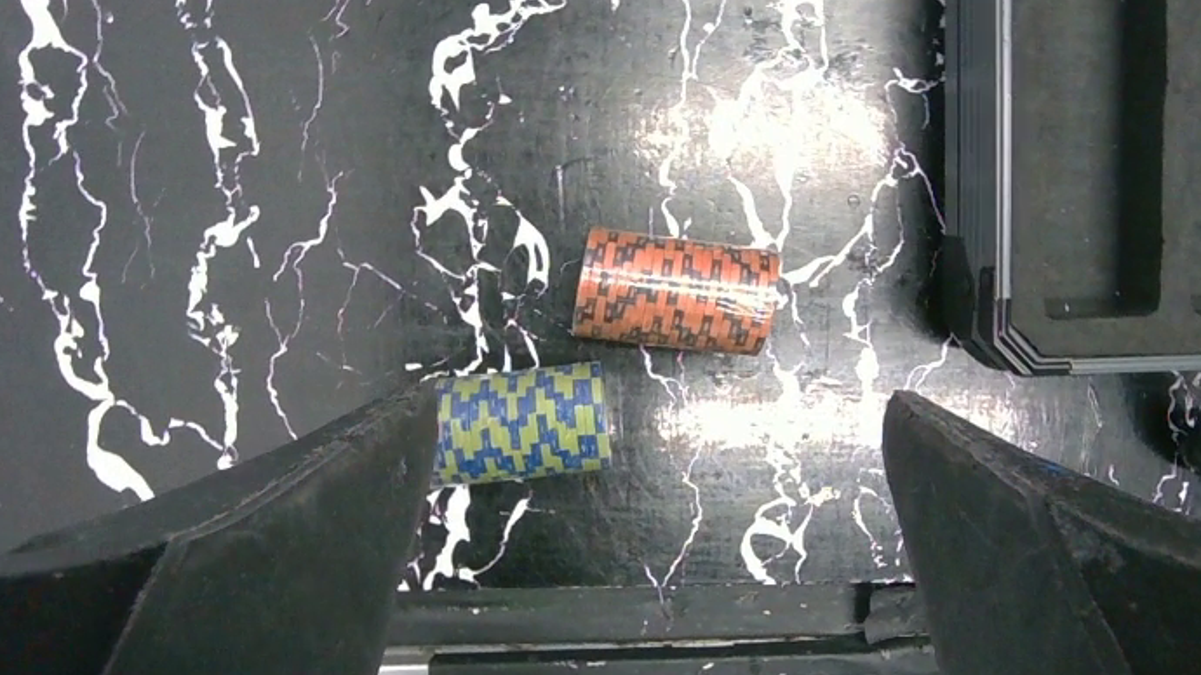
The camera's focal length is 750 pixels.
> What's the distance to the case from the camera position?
24.7 cm
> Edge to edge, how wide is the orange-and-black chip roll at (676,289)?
3.8 cm
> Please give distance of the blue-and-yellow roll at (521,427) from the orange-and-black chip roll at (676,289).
7.1 cm
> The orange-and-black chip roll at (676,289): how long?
6.8 cm
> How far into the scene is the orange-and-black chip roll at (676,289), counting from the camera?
25.6 cm
